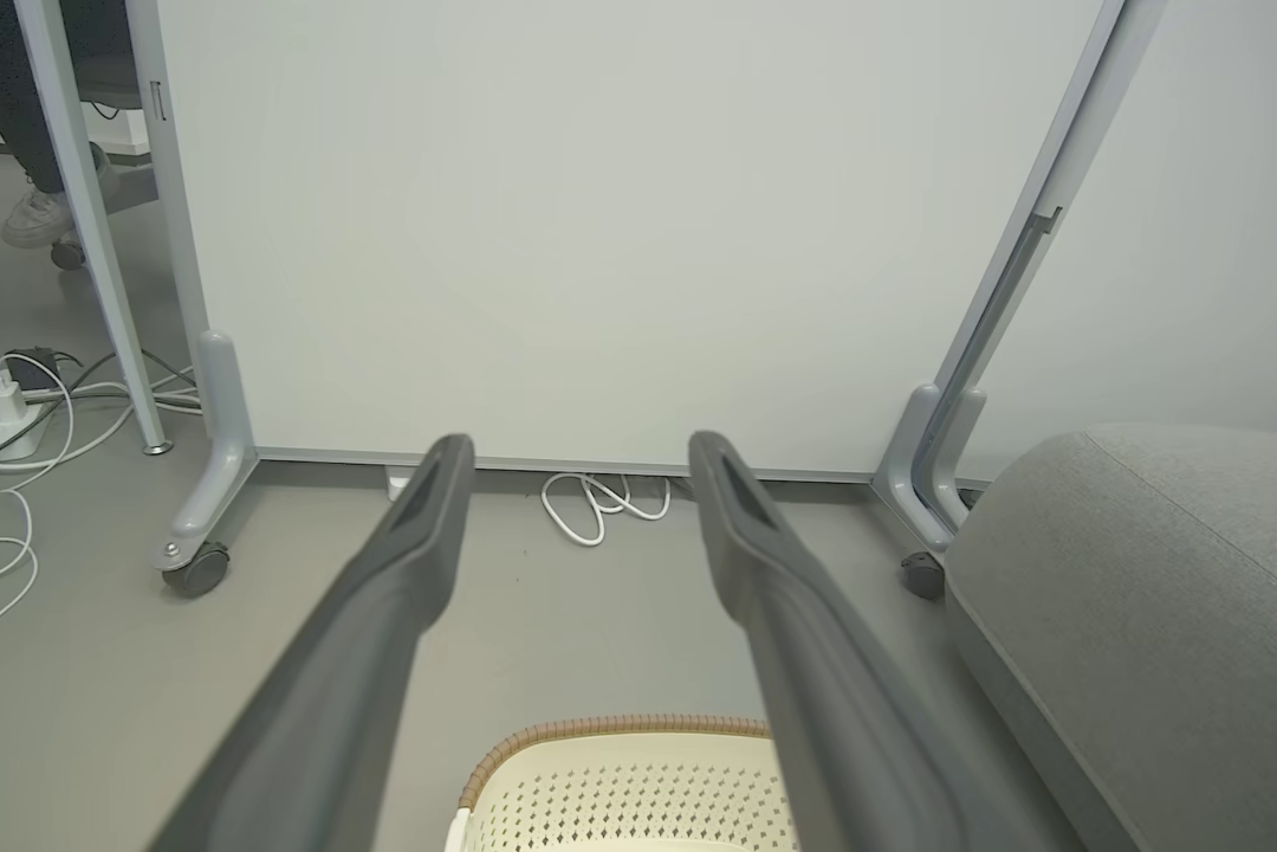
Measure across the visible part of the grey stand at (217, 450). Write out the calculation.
True size ≈ 28.3 cm
Edges: (189, 592), (236, 355)
Apparent size = √((236 - 189)² + (592 - 355)²) = 242 px
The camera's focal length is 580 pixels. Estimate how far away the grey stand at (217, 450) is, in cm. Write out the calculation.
Depth = focal length × true size / apparent size = 580 × 28.3 / 242 = 67.8 cm
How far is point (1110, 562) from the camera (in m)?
0.475
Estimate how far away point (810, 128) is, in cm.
63.4
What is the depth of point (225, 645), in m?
0.605
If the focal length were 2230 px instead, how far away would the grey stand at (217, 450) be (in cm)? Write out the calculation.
Depth = focal length × true size / apparent size = 2230 × 28.3 / 242 = 260.8 cm
